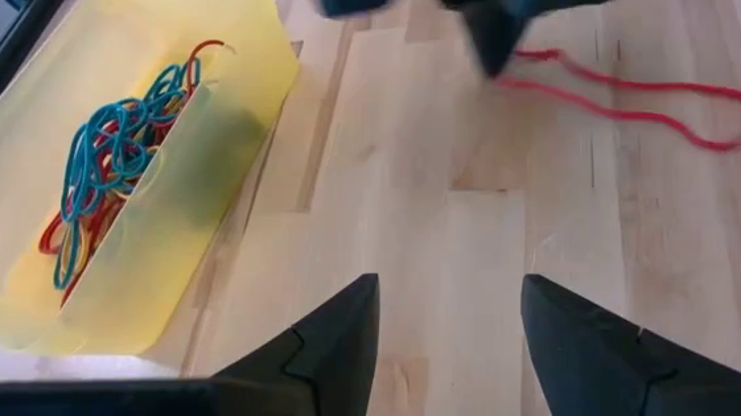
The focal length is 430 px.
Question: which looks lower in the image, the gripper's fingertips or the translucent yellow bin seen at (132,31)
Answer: the gripper's fingertips

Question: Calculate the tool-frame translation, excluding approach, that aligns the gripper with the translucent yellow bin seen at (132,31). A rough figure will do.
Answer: 255 mm left, then 82 mm up

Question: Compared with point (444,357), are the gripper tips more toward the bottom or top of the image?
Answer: top

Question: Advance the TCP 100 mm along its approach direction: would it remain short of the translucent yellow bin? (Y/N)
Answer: Y

